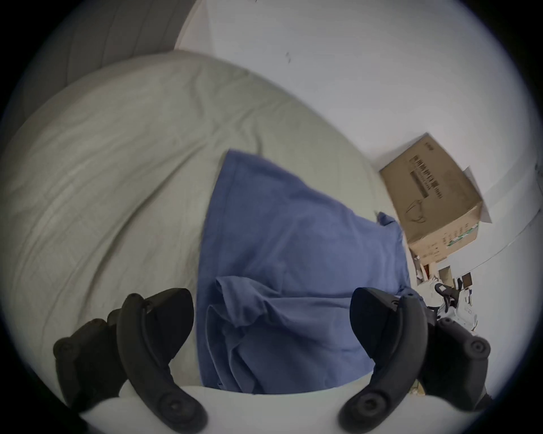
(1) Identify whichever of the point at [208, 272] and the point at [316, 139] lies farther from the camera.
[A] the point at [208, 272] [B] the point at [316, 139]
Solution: B
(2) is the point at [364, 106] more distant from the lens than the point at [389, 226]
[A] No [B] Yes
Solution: B
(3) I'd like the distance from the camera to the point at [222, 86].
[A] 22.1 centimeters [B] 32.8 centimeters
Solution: B
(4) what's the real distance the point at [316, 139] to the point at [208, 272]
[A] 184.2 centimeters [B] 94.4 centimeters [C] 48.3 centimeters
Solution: C
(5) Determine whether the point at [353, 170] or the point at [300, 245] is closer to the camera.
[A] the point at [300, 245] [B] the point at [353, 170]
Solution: A
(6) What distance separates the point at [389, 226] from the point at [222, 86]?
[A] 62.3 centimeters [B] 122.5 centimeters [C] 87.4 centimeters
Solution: A
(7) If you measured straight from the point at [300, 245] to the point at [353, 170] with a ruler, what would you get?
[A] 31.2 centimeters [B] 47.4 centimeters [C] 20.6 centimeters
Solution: B
